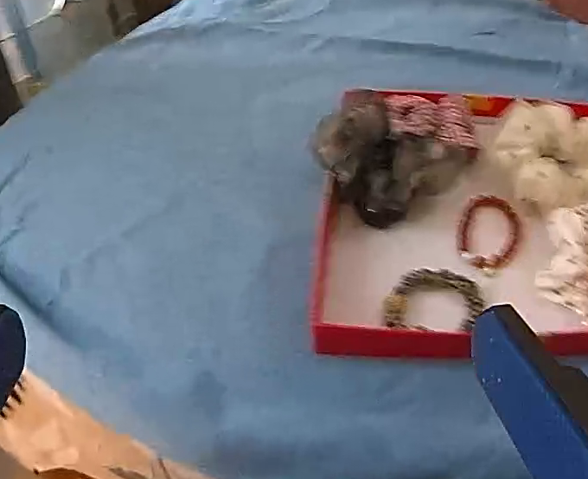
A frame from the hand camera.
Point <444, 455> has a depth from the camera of 10.3 inches.
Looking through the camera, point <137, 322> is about 13.5 inches away.
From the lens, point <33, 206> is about 17.0 inches away.
